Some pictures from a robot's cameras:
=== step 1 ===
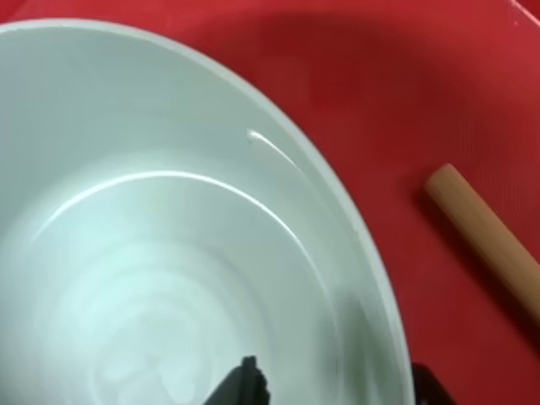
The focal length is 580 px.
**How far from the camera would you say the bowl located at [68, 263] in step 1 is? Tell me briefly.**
Roughly 138 millimeters from the viewpoint.

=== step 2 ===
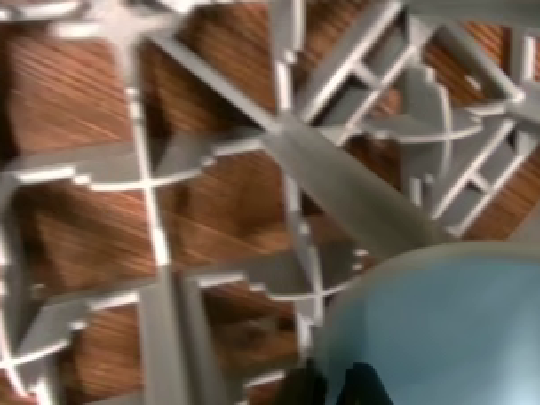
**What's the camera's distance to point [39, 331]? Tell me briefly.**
Depth: 150 millimeters.

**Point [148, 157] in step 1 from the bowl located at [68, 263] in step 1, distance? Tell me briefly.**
Somewhere around 33 millimeters.

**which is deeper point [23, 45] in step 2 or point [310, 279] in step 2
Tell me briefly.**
Looks like point [310, 279] in step 2.

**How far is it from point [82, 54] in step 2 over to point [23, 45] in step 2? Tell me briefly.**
It comes to 13 millimeters.

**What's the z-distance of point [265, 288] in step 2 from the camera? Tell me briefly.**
Maybe 169 millimeters.

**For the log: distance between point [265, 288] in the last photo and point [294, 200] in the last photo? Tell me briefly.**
About 27 millimeters.

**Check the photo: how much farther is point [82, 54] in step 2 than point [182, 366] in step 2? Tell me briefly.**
23 millimeters more distance.

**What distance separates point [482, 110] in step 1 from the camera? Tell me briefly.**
The depth is 118 millimeters.

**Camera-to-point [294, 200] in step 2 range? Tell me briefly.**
171 millimeters or so.

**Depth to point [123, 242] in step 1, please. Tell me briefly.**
Around 136 millimeters.

